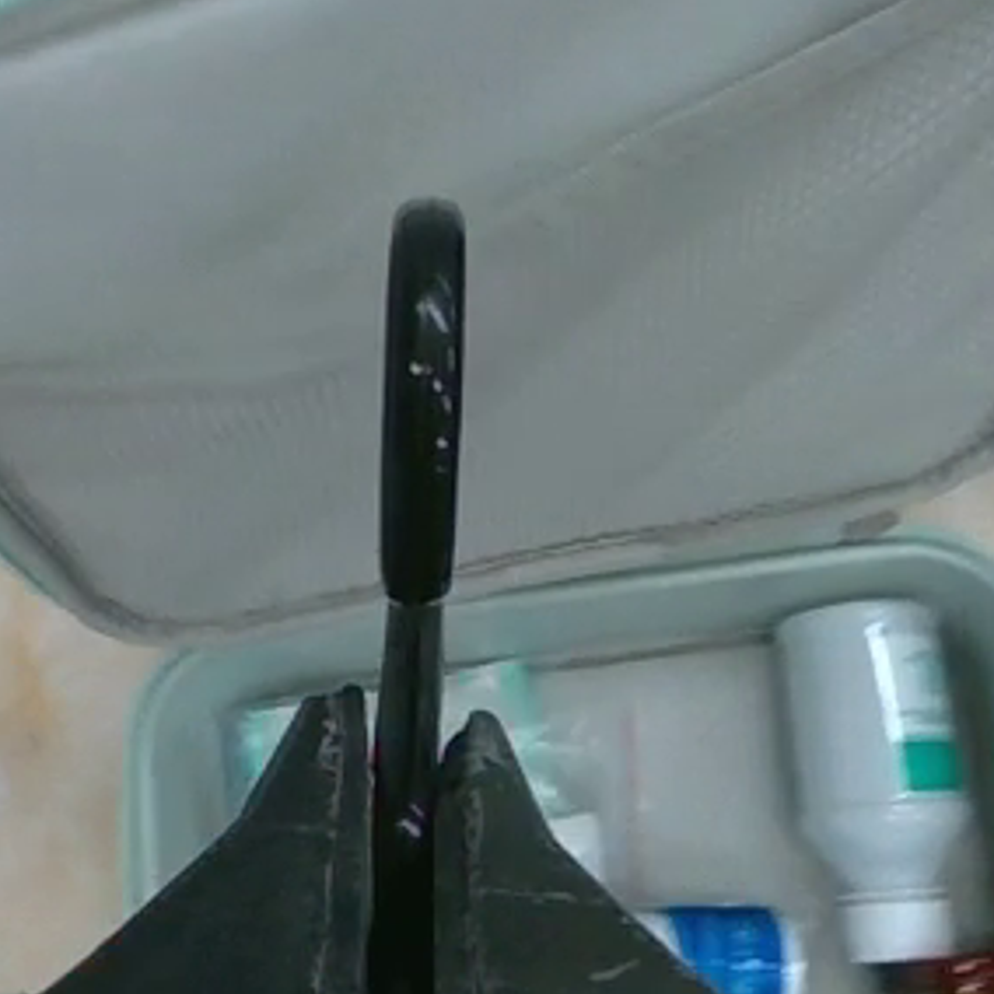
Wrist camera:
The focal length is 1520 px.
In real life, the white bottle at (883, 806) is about 0.098 m long.
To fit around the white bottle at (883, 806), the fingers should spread 0.045 m.
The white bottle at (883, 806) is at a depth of 0.416 m.
